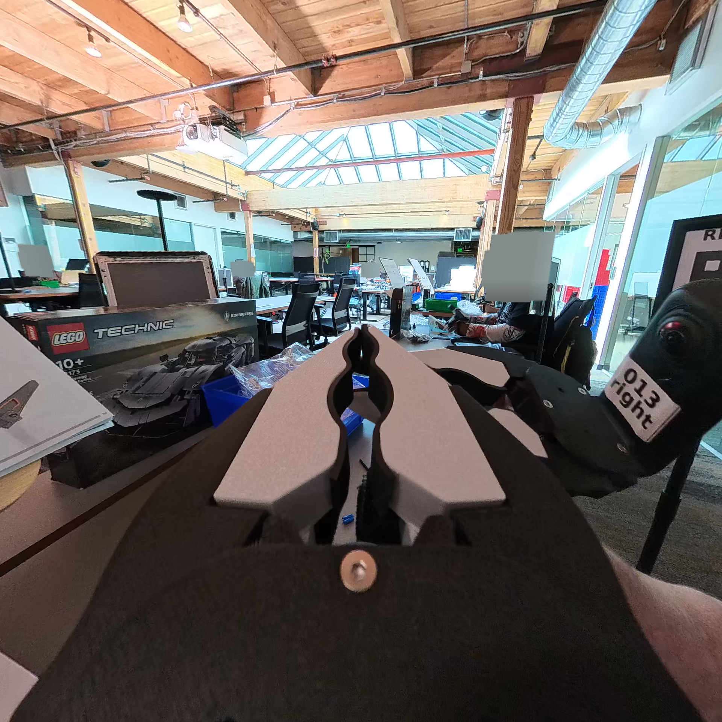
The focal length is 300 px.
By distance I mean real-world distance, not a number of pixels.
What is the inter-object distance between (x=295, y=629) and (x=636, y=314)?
4338 millimetres

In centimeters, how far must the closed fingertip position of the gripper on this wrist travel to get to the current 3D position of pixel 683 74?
439.9

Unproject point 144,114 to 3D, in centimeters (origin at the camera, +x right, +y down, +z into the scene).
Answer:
(-310.5, -354.8, 435.3)

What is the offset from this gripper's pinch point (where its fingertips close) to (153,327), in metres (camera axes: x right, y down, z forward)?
(-0.354, -0.042, 0.366)

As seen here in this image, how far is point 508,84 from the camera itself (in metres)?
3.209

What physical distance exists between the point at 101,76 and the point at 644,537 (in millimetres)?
6661

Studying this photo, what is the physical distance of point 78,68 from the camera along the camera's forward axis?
3543mm

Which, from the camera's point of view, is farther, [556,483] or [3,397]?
[3,397]

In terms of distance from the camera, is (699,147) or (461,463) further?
(699,147)

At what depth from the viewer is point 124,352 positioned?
1.585ft

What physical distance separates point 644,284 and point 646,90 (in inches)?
84.85

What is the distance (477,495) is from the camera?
6.4cm

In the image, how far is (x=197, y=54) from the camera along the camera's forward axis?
3531 millimetres

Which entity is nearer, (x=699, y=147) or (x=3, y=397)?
(x=3, y=397)

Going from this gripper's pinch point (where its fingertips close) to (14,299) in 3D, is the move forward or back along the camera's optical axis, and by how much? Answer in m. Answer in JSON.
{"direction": "forward", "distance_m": 2.838}

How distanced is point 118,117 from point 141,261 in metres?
6.355

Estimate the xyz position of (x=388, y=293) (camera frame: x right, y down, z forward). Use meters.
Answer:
(0.178, -0.439, 1.982)

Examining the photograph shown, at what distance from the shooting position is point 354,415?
60.5 centimetres

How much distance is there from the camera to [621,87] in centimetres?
299.1

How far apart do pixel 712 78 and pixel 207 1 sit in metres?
4.340

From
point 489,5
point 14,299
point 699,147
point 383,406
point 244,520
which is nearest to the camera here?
point 244,520

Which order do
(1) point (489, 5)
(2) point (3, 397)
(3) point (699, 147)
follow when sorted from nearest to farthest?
(2) point (3, 397) < (3) point (699, 147) < (1) point (489, 5)

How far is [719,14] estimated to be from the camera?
2.297 m

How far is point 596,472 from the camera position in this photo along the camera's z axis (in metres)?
0.147

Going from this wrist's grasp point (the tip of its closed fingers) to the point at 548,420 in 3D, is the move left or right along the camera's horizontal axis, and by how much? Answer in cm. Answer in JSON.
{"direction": "right", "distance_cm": 10.0}

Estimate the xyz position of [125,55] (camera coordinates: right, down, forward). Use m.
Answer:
(-2.769, -3.595, 3.560)

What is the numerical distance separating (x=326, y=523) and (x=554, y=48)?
4655 millimetres
